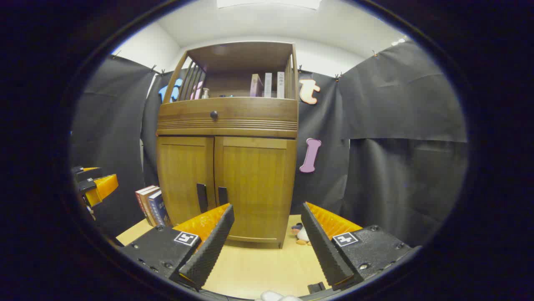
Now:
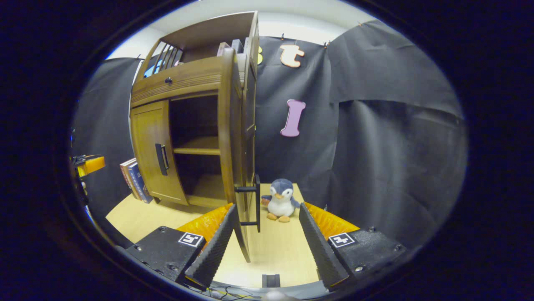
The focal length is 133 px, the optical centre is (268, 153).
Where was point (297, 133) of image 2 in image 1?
[313, 169]
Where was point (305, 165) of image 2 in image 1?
[319, 196]
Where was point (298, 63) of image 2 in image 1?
[315, 100]
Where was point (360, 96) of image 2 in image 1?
[372, 135]
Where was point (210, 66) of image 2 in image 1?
[263, 110]
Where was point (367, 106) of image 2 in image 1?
[377, 143]
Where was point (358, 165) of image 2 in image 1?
[369, 193]
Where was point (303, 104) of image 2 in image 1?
[319, 142]
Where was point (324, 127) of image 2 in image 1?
[336, 161]
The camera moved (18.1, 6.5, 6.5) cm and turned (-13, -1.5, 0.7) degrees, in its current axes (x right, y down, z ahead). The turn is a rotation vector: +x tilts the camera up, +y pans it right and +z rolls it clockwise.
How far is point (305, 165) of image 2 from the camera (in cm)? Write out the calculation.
Match in image 1: (319, 196)
Lens distortion: too large to triangulate
Depth by eye: about 104.3 cm
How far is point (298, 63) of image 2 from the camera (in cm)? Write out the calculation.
Match in image 1: (315, 100)
Lens distortion: too large to triangulate
Depth by eye: about 80.3 cm
